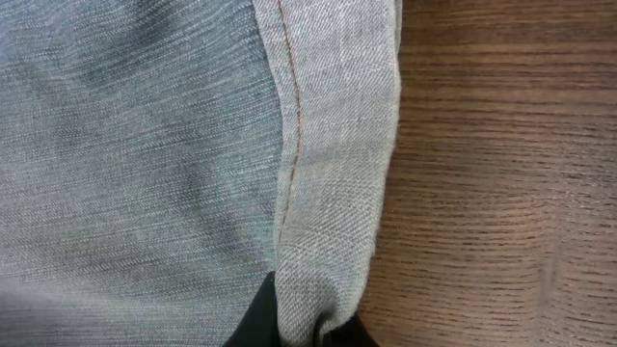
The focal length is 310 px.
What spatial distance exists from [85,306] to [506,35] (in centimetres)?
18.1

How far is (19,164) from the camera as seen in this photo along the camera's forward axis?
0.405 ft

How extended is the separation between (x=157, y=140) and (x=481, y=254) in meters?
0.118

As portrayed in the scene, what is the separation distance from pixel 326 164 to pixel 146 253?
77 millimetres

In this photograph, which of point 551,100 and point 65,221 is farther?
point 65,221

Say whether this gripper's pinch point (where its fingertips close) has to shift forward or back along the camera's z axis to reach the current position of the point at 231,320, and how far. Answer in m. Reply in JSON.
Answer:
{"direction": "forward", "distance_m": 0.022}

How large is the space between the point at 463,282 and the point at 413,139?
1.98 inches

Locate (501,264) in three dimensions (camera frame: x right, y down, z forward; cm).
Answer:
(6.3, 3.0, 9.9)

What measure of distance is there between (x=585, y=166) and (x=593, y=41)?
0.117 feet

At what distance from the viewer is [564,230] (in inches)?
3.76

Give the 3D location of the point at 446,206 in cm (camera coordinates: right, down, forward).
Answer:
(4.5, 1.1, 10.0)

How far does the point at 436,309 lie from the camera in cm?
10.5

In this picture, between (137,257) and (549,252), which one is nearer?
(549,252)

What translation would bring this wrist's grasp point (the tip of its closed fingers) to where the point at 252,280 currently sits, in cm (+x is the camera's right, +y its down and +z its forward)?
(-1.9, 0.4, 1.7)

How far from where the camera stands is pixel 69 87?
0.115m

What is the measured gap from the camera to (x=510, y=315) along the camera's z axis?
3.96 inches

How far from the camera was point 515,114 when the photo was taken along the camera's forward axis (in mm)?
94

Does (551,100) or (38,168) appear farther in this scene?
(38,168)

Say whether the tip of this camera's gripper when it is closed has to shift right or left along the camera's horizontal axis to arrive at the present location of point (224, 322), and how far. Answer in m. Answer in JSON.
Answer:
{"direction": "left", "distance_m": 0.031}

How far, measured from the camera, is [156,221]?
0.116 meters

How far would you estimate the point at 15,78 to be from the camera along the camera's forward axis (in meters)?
0.119

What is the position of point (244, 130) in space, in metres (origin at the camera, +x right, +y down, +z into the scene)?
(-0.021, -0.014, 0.107)

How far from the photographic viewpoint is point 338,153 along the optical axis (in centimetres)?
9.9

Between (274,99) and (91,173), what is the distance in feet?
0.255

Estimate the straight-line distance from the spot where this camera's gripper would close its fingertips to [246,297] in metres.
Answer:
0.030
